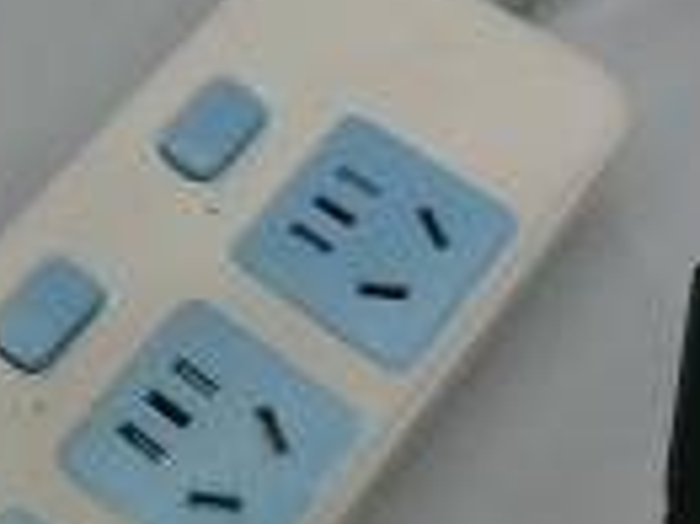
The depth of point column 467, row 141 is 19.5cm.
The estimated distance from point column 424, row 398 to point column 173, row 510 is 4.1cm.
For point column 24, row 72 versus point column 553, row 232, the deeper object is point column 24, row 72.
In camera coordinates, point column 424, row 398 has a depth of 17.7cm.
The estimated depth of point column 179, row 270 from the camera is 18.3cm.
